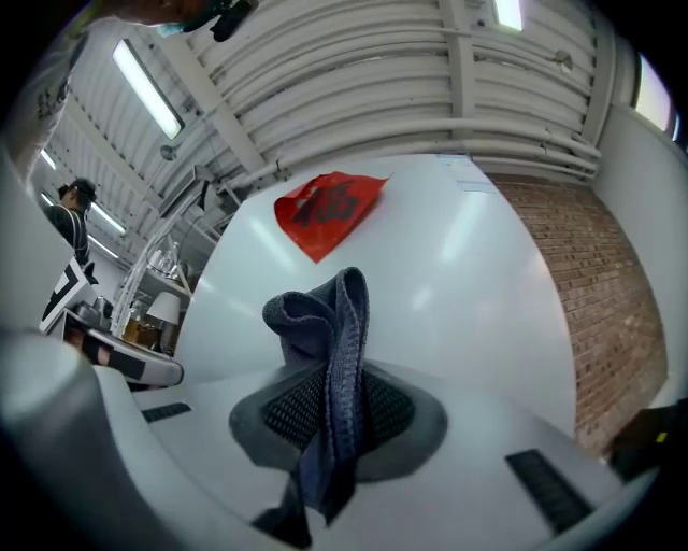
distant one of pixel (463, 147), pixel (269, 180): pixel (269, 180)
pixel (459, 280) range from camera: 128 millimetres
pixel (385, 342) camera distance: 122 millimetres
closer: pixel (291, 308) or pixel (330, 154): pixel (291, 308)
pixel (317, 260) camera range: 175 millimetres
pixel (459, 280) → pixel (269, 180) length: 1667 millimetres
